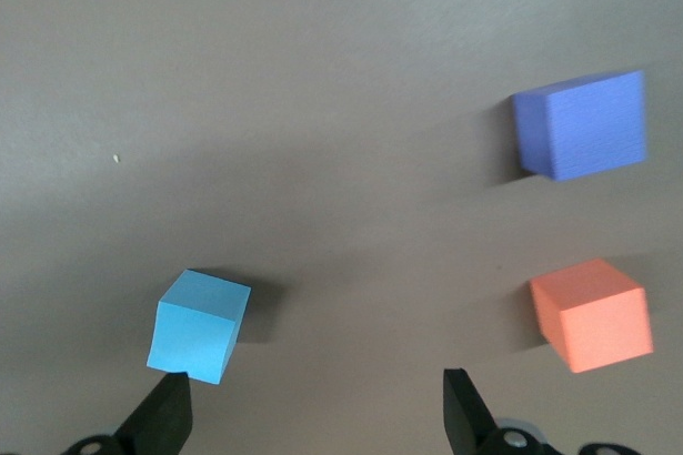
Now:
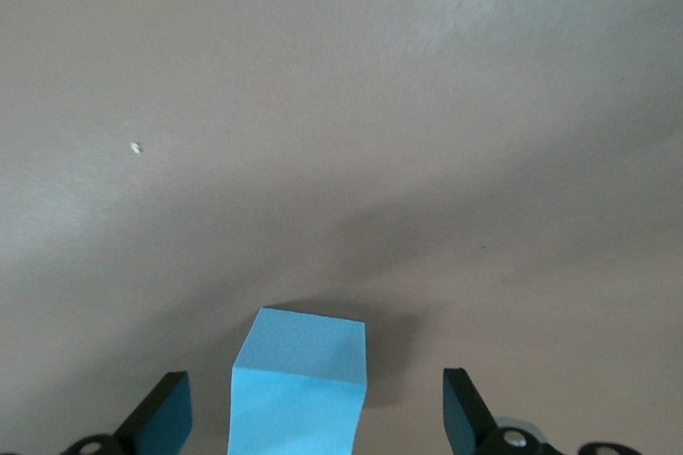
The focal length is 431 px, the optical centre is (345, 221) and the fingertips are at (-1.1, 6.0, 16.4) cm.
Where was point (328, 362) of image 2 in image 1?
[219, 306]
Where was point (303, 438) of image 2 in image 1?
[196, 348]
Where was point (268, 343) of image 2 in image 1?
[184, 291]
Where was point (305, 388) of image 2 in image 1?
[202, 320]
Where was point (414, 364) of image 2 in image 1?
[280, 318]
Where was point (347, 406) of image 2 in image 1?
[224, 333]
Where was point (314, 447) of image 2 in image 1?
[201, 354]
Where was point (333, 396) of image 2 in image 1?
[218, 326]
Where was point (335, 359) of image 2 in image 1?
[225, 305]
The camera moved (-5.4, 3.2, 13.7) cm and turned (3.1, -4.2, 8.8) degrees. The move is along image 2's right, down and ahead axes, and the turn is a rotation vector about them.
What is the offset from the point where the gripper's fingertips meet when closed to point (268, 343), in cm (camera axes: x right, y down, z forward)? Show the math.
Same point in image 1: (184, 291)
Lens distortion: small
Without the rotation = (184, 291) rotated by (-3.1, 4.2, -8.8) degrees = (231, 334)
Parallax in x = 231 − 268 = -37 px
Pixels from centre = 231 − 345 = -114 px
Depth = (focal length × move right − pixels from centre × move ahead) ÷ parallax = (431 × (-5.4) − (-114) × 13.7) ÷ (-37) = (-2327.4 − (-1561.8)) ÷ (-37) = -765.6 ÷ (-37) = 20.7 cm
Right of the camera = (x − centre x) × depth ÷ focal length = (268 − 345) × 20.7 ÷ 431 = -3.7 cm
Down from the camera = (y − centre y) × depth ÷ focal length = (343 − 221) × 20.7 ÷ 431 = 5.9 cm
Offset = (right, down, depth) − fingertips = (-3.7, 5.9, 20.7) − (-1.1, 6.0, 16.4) = (-2.6, -0.1, 4.3) cm
Between the fingers? no
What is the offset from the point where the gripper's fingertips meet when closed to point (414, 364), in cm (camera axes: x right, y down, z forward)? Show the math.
Same point in image 1: (280, 318)
Lens distortion: small
Without the rotation = (280, 318) rotated by (-3.1, 4.2, -8.8) degrees = (329, 348)
Parallax in x = 329 − 414 = -85 px
Pixels from centre = 329 − 345 = -16 px
Depth = (focal length × move right − pixels from centre × move ahead) ÷ parallax = (431 × (-5.4) − (-16) × 13.7) ÷ (-85) = (-2327.4 − (-219.2)) ÷ (-85) = -2108.2 ÷ (-85) = 24.8 cm
Right of the camera = (x − centre x) × depth ÷ focal length = (414 − 345) × 24.8 ÷ 431 = 4.0 cm
Down from the camera = (y − centre y) × depth ÷ focal length = (364 − 221) × 24.8 ÷ 431 = 8.2 cm
Offset = (right, down, depth) − fingertips = (4.0, 8.2, 24.8) − (-1.1, 6.0, 16.4) = (5.1, 2.2, 8.4) cm
Between the fingers? no
